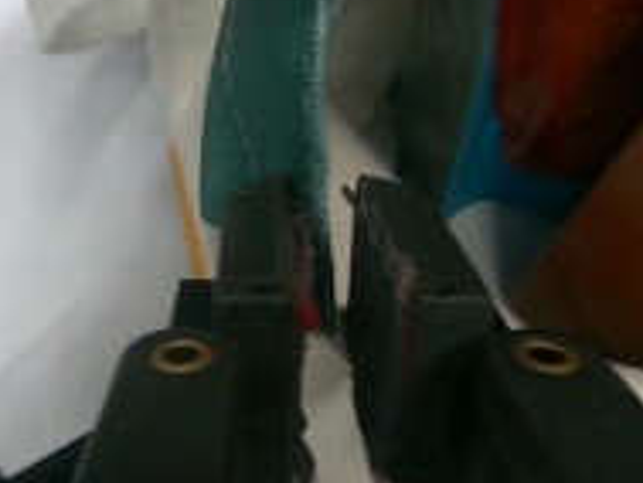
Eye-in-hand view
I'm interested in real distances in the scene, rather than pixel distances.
The distance separating the point at (x=392, y=294) and the point at (x=512, y=304) is roughly 11 cm.
Measured from the camera, the point at (x=450, y=335) is 8 cm away.
Looking at the point at (x=532, y=481) and the point at (x=512, y=304), the one further back is the point at (x=512, y=304).
The camera sees the point at (x=188, y=375) at a depth of 7 cm.
Seen from the camera, the point at (x=532, y=307) lies at a depth of 18 cm.
The depth at the point at (x=290, y=375) is 8 cm.
In this image, the depth of the point at (x=392, y=294) is roughly 9 cm.
Straight-line distance, the point at (x=532, y=481) to the point at (x=532, y=307): 12 cm.
